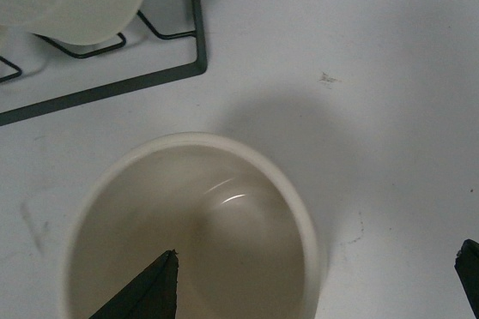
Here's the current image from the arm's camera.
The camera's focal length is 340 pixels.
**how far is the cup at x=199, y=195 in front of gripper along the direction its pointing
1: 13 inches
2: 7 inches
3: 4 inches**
3

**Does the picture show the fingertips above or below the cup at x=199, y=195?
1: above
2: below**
2

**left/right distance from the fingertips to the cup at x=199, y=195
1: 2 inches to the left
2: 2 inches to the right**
1

